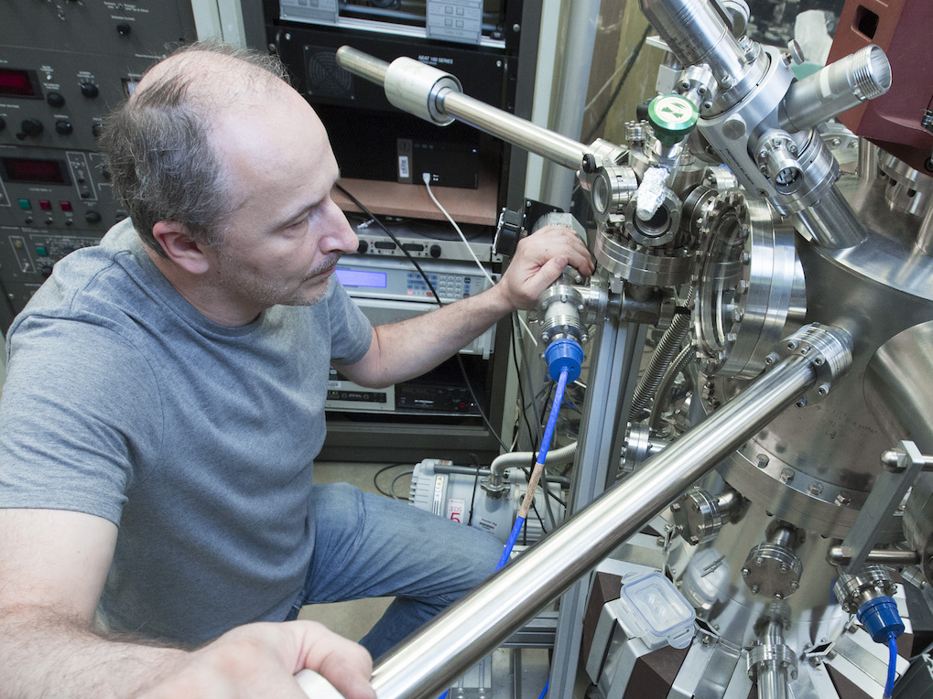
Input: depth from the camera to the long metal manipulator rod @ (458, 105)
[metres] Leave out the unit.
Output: 1.23
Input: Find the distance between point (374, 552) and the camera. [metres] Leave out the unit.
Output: 1.71
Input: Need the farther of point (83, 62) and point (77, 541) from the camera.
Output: point (83, 62)
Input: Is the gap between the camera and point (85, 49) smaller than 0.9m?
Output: No
